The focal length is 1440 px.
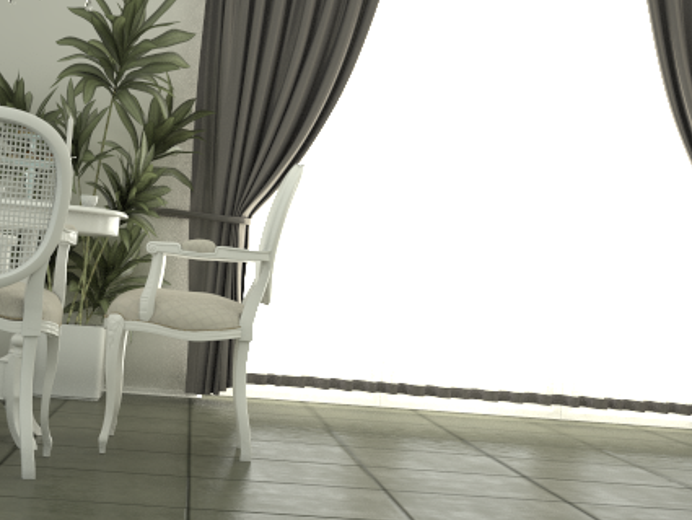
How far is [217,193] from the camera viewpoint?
7268 mm

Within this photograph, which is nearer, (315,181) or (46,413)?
(46,413)

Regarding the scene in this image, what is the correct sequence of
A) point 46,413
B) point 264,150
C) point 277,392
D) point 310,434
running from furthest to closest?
point 277,392 > point 264,150 > point 310,434 > point 46,413

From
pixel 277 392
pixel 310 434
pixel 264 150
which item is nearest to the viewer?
pixel 310 434

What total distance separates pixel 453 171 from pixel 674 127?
4.01ft

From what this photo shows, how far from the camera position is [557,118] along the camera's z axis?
770 cm

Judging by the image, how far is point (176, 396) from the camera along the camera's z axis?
7.46 meters

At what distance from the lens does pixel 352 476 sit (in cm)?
481

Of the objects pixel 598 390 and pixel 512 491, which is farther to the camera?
pixel 598 390

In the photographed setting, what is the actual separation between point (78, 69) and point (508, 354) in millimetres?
2711

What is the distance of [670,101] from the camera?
755 cm

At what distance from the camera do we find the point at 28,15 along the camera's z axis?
292 inches

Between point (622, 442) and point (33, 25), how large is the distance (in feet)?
12.0

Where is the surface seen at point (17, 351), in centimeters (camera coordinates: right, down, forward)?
(-114, 32, 495)

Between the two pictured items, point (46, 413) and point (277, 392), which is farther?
point (277, 392)

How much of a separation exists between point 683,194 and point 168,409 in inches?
118

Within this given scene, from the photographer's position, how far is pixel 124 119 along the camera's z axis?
7131 mm

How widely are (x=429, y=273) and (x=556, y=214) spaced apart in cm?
76

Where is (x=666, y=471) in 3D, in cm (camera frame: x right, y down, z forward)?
(126, 83, 574)

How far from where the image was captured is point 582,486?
5.04 meters

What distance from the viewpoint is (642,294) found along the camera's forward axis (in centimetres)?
772

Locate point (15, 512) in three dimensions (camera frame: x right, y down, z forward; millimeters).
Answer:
(-825, 629, 3573)

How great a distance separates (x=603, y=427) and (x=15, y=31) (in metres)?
3.72
